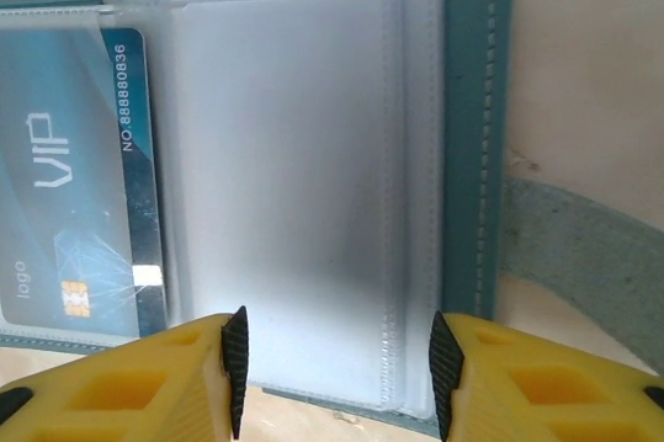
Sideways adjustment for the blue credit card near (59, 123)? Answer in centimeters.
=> left by 7 centimeters
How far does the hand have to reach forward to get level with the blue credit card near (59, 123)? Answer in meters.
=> about 0.05 meters
